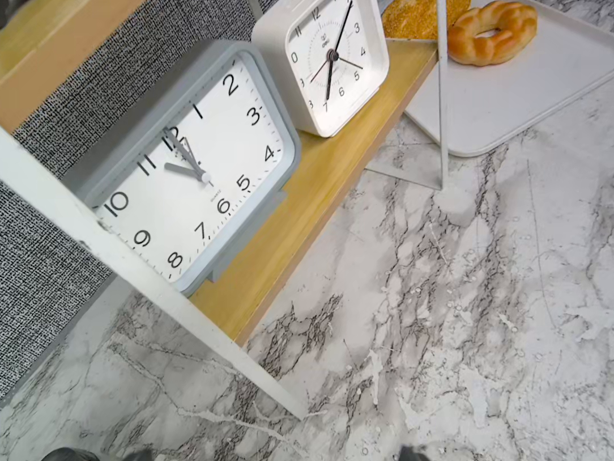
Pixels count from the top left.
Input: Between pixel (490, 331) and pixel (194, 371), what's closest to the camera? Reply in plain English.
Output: I'd say pixel (490, 331).
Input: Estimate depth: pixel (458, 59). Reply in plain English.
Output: Roughly 54 cm from the viewpoint.
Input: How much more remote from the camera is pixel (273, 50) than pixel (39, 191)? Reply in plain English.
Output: Just about 14 cm.
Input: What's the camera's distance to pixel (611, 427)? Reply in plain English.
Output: That's 29 cm.
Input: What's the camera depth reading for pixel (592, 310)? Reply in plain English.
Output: Roughly 34 cm.
